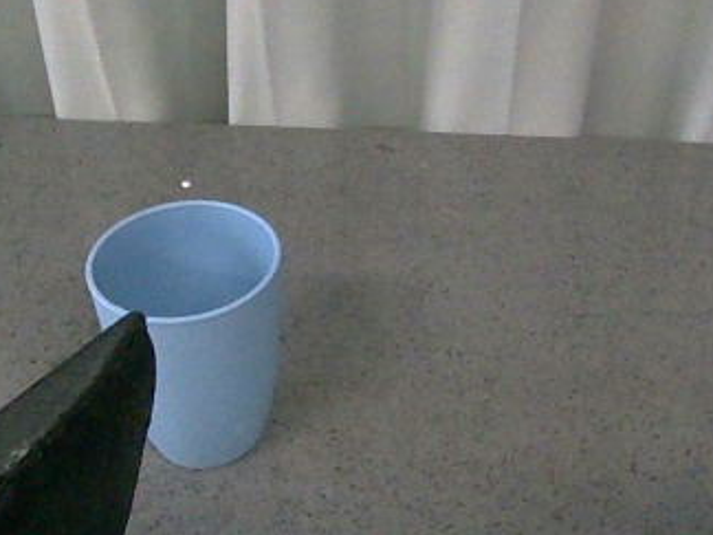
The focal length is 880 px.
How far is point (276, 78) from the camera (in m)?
0.652
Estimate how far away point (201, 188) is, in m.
0.601
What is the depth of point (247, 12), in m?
0.617
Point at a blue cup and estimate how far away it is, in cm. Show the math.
Position in the image: (194, 265)
Endpoints: (165, 205), (244, 455)
Size in the image = sqrt((244 - 165)^2 + (455 - 205)^2) = 262 px
Physical size ≈ 12.0 cm
Distance from the camera = focal length * physical size / size in the image = 880 * 12.0 / 262 = 40.3 cm
